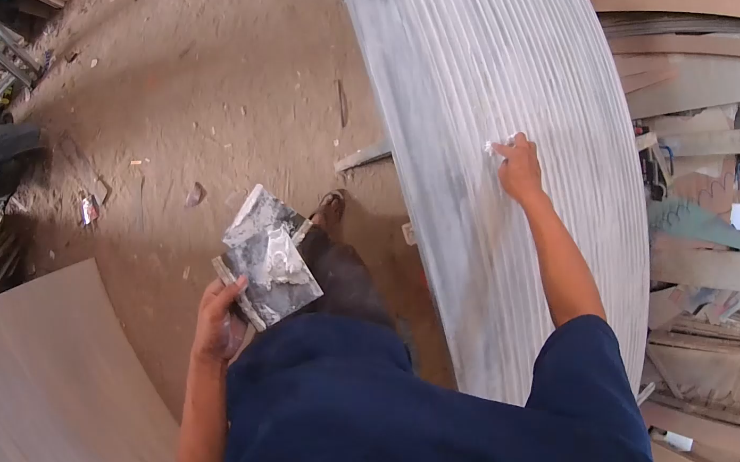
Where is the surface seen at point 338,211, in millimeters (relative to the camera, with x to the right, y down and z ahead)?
(-125, -76, 1287)

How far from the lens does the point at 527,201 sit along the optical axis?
484mm

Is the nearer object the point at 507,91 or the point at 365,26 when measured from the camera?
the point at 365,26

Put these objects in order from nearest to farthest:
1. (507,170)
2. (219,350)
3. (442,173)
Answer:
(219,350)
(507,170)
(442,173)

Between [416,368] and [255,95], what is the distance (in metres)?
1.182

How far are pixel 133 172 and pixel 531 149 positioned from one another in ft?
4.828

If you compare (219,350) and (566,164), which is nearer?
(219,350)

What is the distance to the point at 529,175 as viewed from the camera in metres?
0.500

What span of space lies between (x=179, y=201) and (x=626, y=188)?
1584 mm

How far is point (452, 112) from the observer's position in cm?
58.3

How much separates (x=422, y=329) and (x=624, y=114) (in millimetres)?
1199

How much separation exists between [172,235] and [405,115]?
1.121 metres

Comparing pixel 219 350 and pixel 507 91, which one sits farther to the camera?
pixel 507 91

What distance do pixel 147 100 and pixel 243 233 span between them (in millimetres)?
1241

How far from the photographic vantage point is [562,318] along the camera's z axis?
362 mm

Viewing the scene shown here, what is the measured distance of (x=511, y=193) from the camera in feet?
1.683

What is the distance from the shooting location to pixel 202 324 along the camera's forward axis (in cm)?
35.2

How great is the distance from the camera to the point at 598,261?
69.3cm

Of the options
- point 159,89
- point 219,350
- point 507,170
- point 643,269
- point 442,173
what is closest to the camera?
point 219,350

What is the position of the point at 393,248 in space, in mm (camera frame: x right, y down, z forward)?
(99, 73, 1383)

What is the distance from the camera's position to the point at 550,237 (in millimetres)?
431

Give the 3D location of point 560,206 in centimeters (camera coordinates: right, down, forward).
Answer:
(42.9, -5.1, 65.0)

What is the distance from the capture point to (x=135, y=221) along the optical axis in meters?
1.175
